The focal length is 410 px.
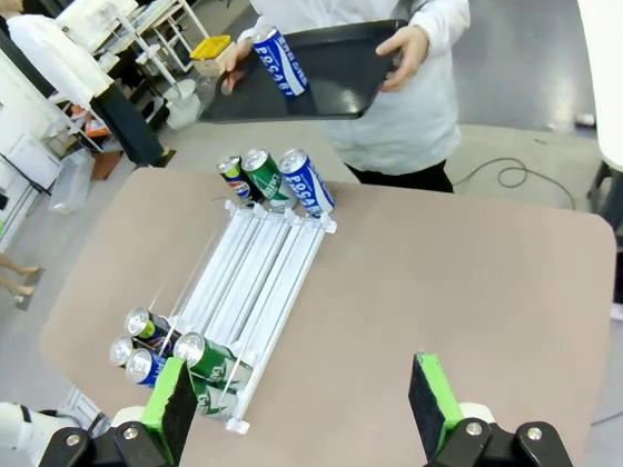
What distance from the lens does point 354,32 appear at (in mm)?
627

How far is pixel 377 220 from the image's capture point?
707 millimetres

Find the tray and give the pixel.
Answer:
(344, 76)

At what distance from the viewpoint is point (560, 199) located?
1392 millimetres

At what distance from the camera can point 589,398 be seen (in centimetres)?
38.2

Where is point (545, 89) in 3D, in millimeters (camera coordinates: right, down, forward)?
(1168, -720, 1706)

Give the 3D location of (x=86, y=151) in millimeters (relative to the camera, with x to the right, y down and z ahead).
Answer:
(-1937, -712, 3086)

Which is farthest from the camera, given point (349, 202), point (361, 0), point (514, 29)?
point (514, 29)

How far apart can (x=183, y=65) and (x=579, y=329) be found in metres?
3.613

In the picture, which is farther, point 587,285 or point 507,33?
point 507,33

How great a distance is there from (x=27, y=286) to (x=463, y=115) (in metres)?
3.192

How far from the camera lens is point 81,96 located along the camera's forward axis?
1.913 m

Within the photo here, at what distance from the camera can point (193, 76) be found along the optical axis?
10.810 ft

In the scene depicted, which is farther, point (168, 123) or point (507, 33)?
point (168, 123)

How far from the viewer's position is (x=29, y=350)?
2152 mm

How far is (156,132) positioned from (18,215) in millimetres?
1751

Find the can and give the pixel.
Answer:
(282, 62)

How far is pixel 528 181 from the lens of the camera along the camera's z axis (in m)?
1.520

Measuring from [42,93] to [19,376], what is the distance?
2701 mm
